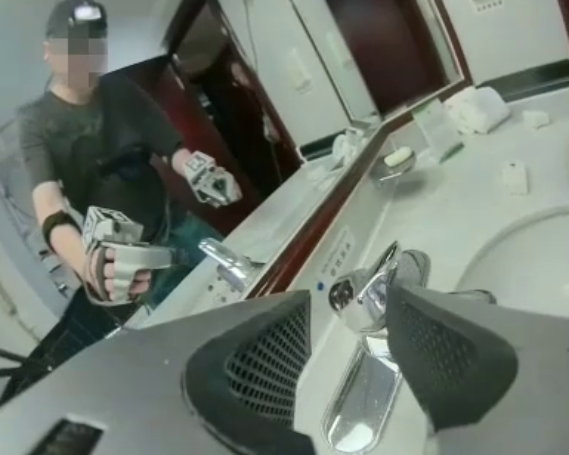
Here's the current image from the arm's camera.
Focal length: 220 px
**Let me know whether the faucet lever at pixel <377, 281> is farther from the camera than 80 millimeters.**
yes

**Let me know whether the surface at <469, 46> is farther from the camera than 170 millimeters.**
yes

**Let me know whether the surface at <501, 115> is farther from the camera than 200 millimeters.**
yes

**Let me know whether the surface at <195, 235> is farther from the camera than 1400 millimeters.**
no

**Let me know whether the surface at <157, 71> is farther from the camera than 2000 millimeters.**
no

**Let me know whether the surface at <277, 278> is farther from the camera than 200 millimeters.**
yes

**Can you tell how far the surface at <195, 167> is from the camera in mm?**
642

